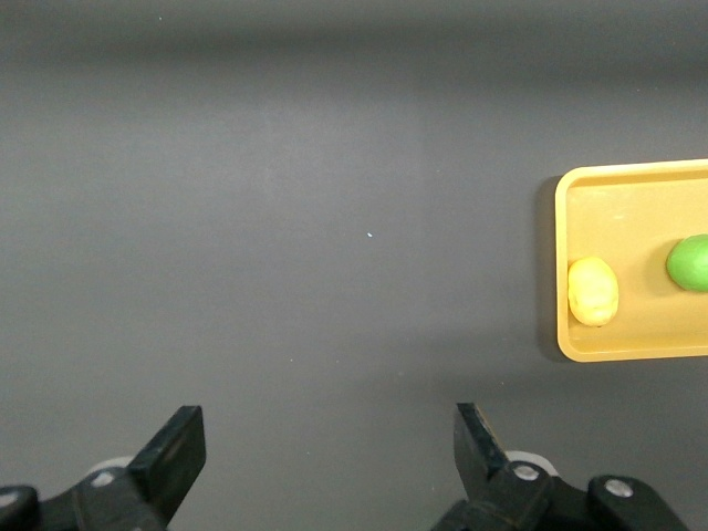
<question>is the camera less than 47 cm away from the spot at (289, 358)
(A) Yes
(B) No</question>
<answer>B</answer>
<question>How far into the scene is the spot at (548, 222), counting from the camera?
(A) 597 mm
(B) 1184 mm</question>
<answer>A</answer>
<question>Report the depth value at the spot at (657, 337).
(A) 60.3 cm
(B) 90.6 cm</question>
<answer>A</answer>
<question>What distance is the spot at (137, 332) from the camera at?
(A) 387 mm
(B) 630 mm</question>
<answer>B</answer>
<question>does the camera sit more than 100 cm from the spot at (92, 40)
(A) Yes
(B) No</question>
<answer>B</answer>
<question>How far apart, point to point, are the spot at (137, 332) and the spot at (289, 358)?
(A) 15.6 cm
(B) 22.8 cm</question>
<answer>B</answer>
